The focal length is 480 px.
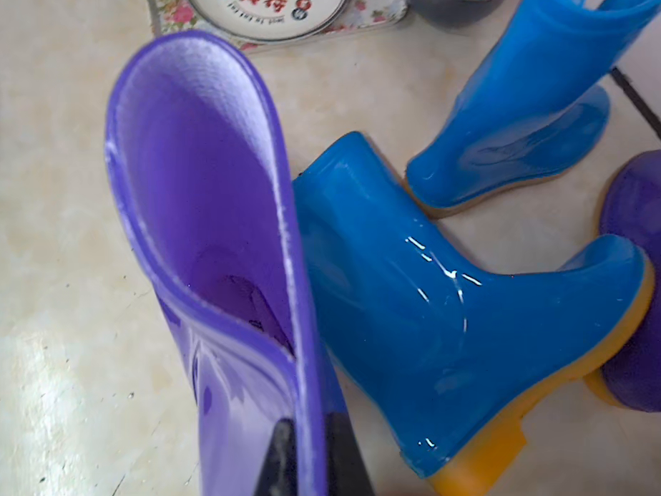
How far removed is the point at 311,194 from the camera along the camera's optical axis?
452 mm

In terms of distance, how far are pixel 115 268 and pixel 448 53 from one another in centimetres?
41.7

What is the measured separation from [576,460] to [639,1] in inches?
13.06

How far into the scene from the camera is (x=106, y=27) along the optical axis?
50.8 cm

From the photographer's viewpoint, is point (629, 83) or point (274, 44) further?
point (629, 83)

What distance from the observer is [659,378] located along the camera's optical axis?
14.58 inches

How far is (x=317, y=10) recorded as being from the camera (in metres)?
0.528

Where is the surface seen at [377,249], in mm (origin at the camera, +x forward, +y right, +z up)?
(424, 39, 2)

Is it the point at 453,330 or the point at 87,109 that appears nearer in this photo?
the point at 453,330

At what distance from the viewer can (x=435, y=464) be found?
364mm

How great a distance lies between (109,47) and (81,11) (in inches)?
2.46

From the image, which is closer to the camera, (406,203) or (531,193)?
(406,203)

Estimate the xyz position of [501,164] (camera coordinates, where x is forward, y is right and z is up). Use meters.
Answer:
(0.434, 0.153, 0.072)

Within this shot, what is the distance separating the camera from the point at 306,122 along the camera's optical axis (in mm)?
495

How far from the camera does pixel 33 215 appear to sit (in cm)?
43.6

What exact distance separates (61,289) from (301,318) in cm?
41.4

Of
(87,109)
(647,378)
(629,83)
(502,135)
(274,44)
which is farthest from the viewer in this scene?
(629,83)

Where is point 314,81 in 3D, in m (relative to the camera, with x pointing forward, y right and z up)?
(0.511, -0.019, 0.172)

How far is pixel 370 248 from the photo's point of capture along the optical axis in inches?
16.75

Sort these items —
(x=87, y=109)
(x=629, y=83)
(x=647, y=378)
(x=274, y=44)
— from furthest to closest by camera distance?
(x=629, y=83)
(x=274, y=44)
(x=87, y=109)
(x=647, y=378)

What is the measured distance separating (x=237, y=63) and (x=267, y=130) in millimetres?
15

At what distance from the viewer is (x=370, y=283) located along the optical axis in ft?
1.342

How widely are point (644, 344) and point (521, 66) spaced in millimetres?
235
